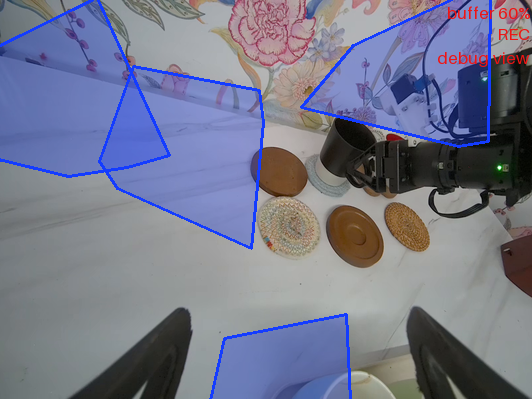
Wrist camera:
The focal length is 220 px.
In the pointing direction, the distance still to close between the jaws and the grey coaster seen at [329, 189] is 0.336 metres.
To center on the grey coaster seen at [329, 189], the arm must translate right.
